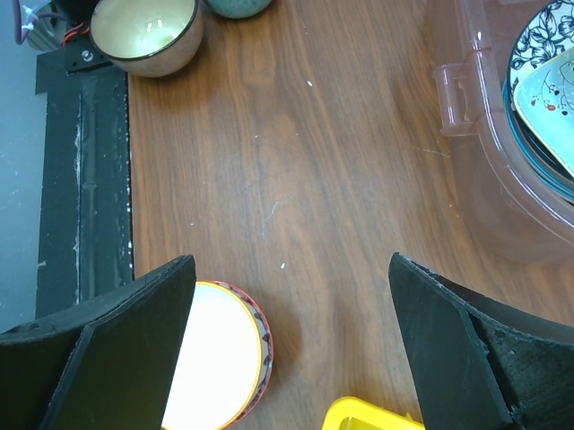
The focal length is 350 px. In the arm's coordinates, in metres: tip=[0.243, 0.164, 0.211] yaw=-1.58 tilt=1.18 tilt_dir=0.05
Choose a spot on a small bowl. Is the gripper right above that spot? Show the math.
Small bowl: at (150, 38)
Going straight down, the gripper lands at: (322, 300)
Error right in the image ~ -0.208 m
Error up in the image ~ 0.324 m
Image right, in the arm's axes = (cos(yaw), sin(yaw)) = (cos(-1.58), sin(-1.58)) = (-0.009, -1.000)
Image up, in the arm's axes = (-sin(yaw), cos(yaw)) = (1.000, -0.009)
Move = error right * image right + error up * image up = -0.208 * (-0.009, -1.000) + 0.324 * (1.000, -0.009) = (0.326, 0.205) m
Goal = tip + move = (0.243, 0.164) + (0.326, 0.205) = (0.569, 0.369) m
Length of the move = sqrt(0.326**2 + 0.205**2) = 0.385 m
Lined up (within 0.02 m)? 0.385 >= 0.02, so no
